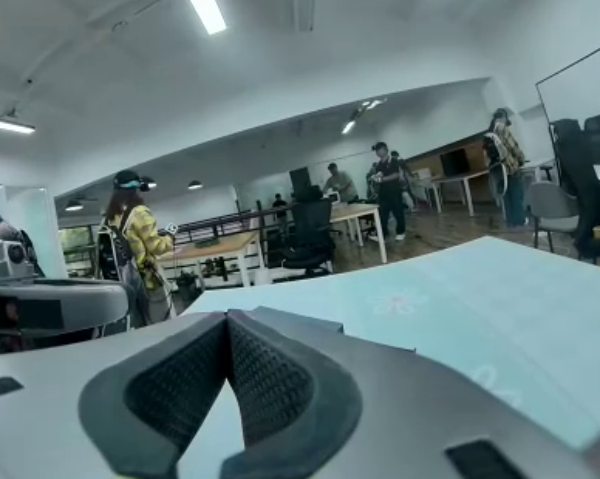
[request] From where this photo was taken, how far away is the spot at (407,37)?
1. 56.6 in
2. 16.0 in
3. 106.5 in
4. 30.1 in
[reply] 3
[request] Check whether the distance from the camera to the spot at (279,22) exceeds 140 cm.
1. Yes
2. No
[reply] 1
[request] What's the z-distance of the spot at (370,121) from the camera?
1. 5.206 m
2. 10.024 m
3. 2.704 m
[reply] 1
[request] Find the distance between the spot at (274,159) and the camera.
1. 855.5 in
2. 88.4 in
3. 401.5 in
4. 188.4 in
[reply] 4
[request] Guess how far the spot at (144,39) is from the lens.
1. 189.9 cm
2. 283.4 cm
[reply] 1
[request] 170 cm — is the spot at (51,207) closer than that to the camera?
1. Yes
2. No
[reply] 2
